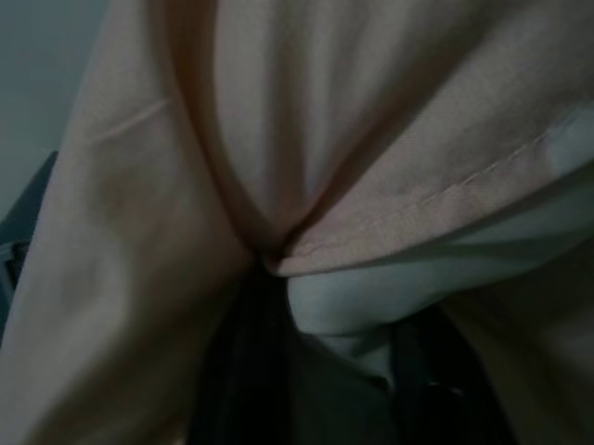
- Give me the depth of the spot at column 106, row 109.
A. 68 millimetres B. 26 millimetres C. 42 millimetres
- A
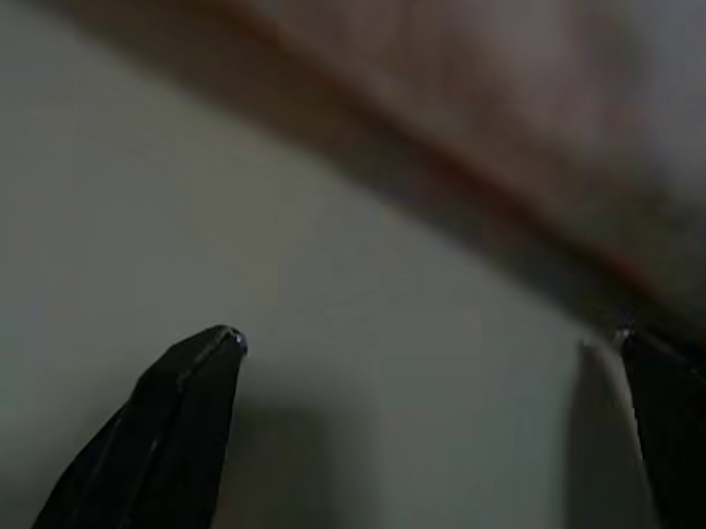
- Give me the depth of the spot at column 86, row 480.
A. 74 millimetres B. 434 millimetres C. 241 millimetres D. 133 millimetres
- A
